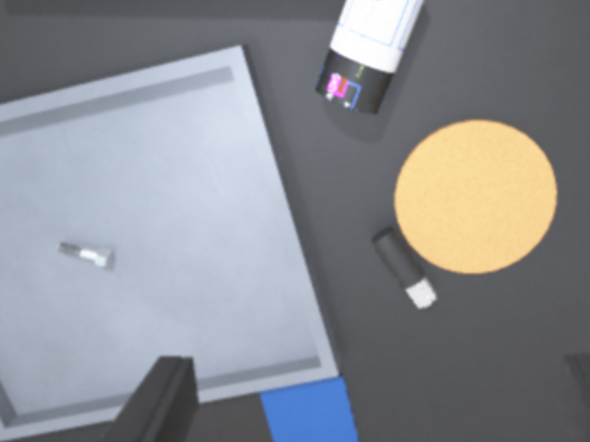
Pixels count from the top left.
In the left-right direction, how far is the bolt @ x=85, y=252 from the fingers (cm)?
With respect to the gripper tips, the lateral displacement of the bolt @ x=85, y=252 is 15.9 cm left.
What's the forward offset of the bolt @ x=85, y=252 from the fingertips along the tool axis (cm)?
Counting only the direction the gripper points, the bolt @ x=85, y=252 is ahead of the jaw tips by 21.2 cm.
does the tool need to go right to center on the tray @ x=131, y=194
no
